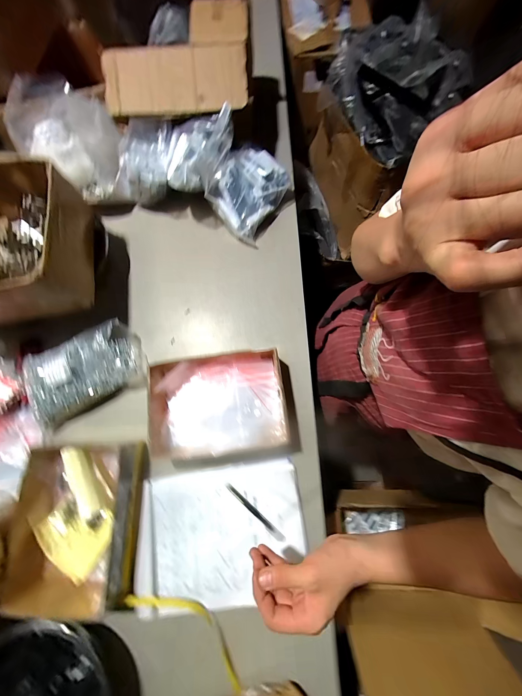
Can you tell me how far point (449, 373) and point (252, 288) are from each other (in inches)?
17.83

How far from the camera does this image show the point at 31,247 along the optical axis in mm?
493

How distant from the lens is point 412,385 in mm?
249

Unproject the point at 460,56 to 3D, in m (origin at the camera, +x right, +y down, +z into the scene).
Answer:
(0.525, -0.767, 0.651)

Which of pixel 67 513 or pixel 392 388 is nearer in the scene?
pixel 392 388

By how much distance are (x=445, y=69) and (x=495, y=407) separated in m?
0.946

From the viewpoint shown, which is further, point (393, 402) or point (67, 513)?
point (67, 513)

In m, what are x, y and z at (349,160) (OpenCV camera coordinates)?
(0.281, -0.592, 0.782)

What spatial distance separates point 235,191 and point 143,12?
40.1 cm

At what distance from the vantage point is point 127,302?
0.639 metres

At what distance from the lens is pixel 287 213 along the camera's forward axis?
62.1 centimetres

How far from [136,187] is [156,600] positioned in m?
0.814

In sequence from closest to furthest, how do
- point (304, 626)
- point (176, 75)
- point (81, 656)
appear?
point (304, 626)
point (81, 656)
point (176, 75)

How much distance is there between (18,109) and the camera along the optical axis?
524 mm

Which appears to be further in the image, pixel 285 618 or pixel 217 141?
pixel 217 141

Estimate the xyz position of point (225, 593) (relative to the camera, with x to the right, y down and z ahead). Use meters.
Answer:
(-0.061, 0.426, 0.429)

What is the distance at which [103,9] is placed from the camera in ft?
1.564

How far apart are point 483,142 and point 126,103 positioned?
0.788m

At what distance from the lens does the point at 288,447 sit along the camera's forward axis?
0.479 meters

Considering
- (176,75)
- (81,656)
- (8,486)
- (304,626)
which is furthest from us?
(176,75)

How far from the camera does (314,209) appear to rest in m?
0.948

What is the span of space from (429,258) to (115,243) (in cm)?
69.5

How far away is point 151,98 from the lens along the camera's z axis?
1.863 ft
